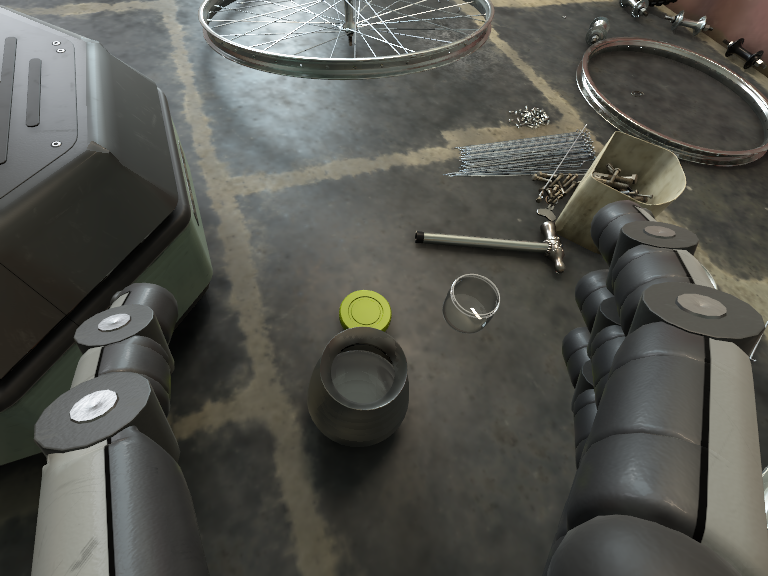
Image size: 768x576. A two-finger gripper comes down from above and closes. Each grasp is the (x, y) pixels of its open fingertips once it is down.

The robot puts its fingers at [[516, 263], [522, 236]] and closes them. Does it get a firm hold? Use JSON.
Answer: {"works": true}

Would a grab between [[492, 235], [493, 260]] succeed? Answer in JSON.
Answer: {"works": true}

